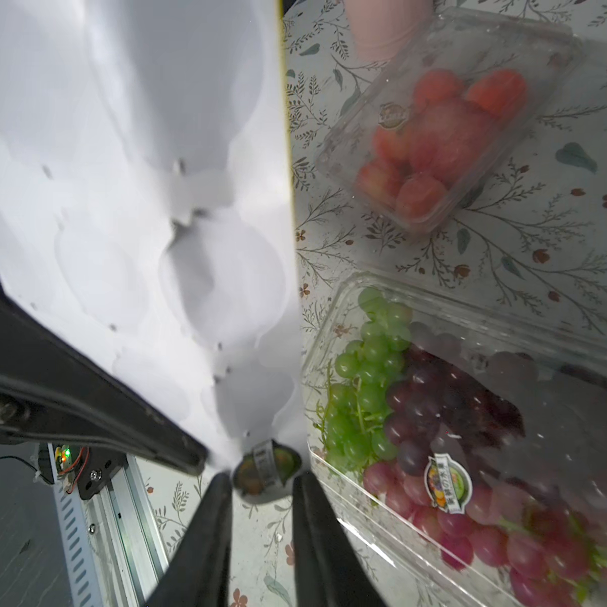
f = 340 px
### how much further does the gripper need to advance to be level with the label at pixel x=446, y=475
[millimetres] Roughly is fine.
approx. 52 millimeters

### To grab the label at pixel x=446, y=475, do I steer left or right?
right

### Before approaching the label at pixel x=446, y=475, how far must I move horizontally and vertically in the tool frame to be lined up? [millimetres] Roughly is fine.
88 millimeters right, 61 millimeters down

